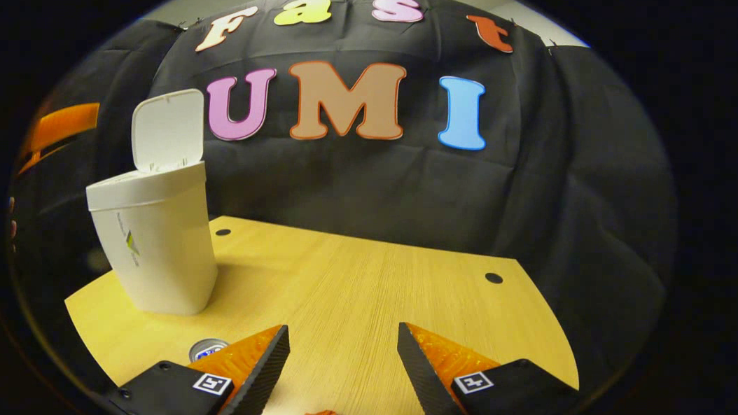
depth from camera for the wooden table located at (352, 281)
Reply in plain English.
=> In this image, the depth of the wooden table located at (352, 281) is roughly 47.0cm.
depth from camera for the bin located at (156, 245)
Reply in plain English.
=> In this image, the depth of the bin located at (156, 245) is roughly 22.2cm.
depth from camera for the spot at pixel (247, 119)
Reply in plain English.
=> In this image, the depth of the spot at pixel (247, 119) is roughly 70.0cm.
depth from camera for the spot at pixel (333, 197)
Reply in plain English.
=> In this image, the depth of the spot at pixel (333, 197) is roughly 76.6cm.
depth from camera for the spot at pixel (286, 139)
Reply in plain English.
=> In this image, the depth of the spot at pixel (286, 139) is roughly 71.8cm.
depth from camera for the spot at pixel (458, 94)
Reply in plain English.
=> In this image, the depth of the spot at pixel (458, 94) is roughly 63.6cm.
